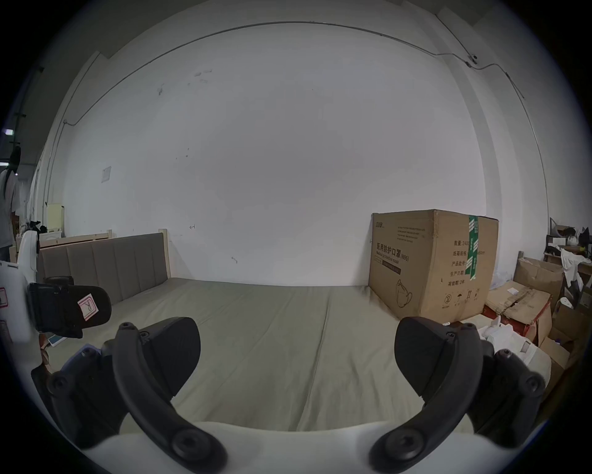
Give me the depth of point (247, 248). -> 113.9 cm, roughly.
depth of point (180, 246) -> It's 114.7 cm away.
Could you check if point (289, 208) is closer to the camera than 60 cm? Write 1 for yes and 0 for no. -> 0
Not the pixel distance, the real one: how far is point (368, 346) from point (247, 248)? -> I'd say 91.3 cm.
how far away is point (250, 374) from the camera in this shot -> Somewhere near 38.7 cm.
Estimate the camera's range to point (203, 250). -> 114.6 cm from the camera.
